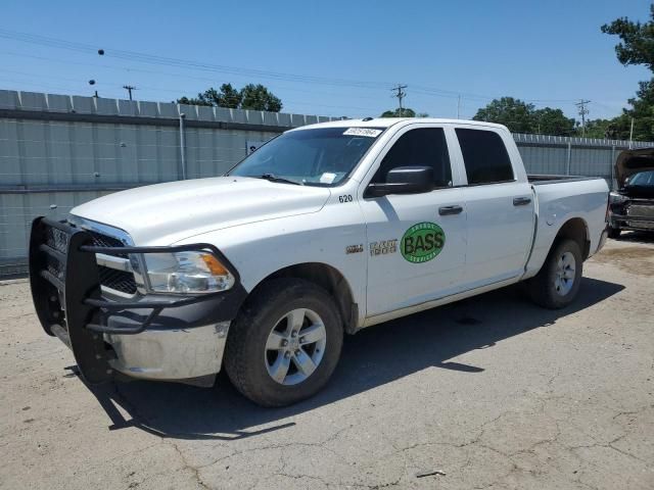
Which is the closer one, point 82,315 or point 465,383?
point 82,315

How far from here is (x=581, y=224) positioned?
6348 mm

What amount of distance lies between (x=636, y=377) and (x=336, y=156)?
9.69 feet

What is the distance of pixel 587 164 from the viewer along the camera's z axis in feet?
63.4

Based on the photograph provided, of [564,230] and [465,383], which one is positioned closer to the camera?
[465,383]

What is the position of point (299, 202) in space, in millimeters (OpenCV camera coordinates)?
(-187, -293, 3768)

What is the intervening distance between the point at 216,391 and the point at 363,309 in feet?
4.08

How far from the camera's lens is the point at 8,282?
7602 mm

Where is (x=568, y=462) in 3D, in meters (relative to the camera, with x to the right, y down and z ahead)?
(1.36, 1.23, 3.07)

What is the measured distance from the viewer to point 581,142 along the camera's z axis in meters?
18.9

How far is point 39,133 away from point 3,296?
8.61 ft

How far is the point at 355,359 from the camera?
4.64 meters

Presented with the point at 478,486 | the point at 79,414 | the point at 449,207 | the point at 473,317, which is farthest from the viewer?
the point at 473,317

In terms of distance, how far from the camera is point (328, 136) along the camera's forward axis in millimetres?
4699

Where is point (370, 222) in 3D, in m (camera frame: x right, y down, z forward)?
(0.32, -0.17, 3.99)

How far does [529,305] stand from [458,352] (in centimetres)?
196

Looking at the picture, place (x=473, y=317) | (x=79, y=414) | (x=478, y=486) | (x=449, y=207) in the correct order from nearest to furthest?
(x=478, y=486)
(x=79, y=414)
(x=449, y=207)
(x=473, y=317)

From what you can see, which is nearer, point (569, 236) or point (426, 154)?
point (426, 154)

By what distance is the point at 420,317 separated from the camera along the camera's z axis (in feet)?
19.1

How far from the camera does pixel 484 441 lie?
330cm

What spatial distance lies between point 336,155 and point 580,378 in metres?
2.60

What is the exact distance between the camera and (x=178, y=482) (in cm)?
290

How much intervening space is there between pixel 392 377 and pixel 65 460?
2327 millimetres
